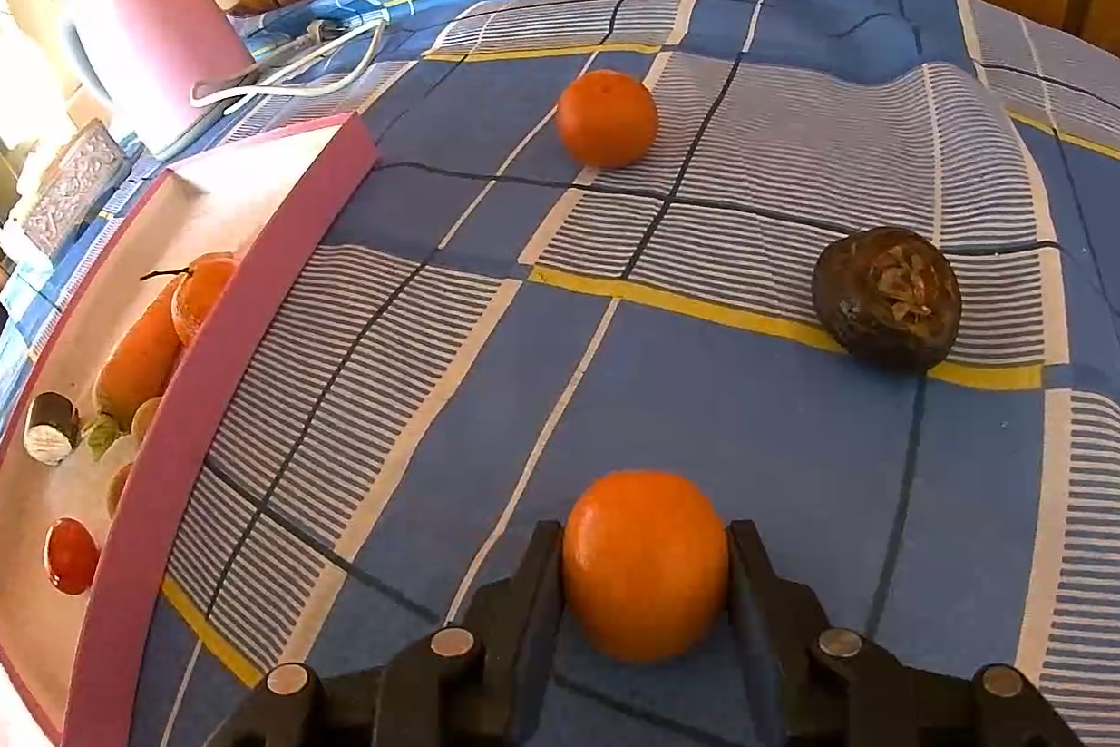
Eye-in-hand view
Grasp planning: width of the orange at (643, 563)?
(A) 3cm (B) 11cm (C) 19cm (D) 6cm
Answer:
(A)
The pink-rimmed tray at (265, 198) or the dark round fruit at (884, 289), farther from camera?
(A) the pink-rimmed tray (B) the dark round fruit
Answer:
(A)
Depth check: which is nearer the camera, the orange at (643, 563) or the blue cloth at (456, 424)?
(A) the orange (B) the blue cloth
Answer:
(A)
